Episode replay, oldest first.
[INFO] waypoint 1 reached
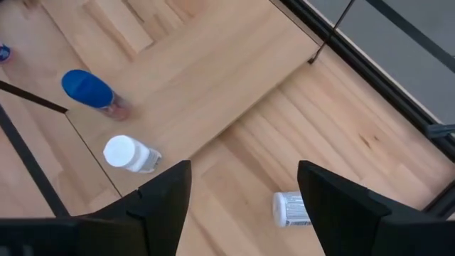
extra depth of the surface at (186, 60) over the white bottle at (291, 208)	74 mm.
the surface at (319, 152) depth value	396 mm.
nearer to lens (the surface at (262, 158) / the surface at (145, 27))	The surface at (262, 158).
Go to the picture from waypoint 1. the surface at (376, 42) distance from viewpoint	1370 mm.
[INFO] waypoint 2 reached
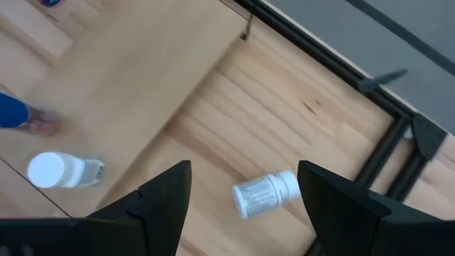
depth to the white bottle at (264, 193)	337 mm.
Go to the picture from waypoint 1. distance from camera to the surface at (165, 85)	389 mm.
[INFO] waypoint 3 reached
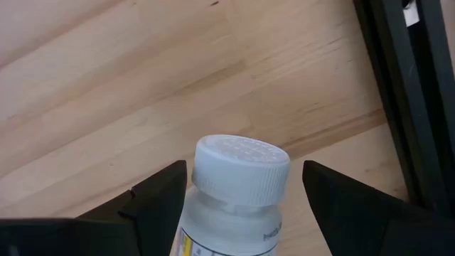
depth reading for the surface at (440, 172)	116 mm.
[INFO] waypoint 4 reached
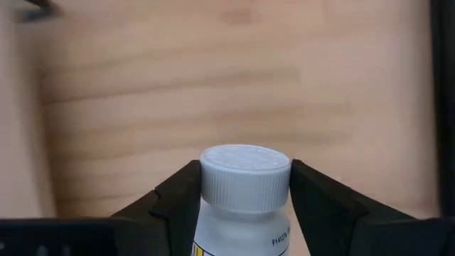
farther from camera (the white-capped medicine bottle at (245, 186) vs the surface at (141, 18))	The surface at (141, 18).
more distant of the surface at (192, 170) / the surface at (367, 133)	The surface at (367, 133).
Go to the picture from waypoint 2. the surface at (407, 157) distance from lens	394 mm.
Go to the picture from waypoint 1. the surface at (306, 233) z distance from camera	367 mm.
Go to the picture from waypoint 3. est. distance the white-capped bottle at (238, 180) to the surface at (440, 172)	106 mm.
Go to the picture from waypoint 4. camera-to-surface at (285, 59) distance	185 mm.
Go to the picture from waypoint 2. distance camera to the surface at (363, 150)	400 mm.
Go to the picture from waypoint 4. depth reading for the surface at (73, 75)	215 mm.
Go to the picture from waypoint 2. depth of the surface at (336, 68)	411 mm.
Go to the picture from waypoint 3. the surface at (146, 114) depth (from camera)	132 mm.
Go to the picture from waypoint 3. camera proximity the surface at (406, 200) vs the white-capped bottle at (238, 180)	The white-capped bottle at (238, 180).
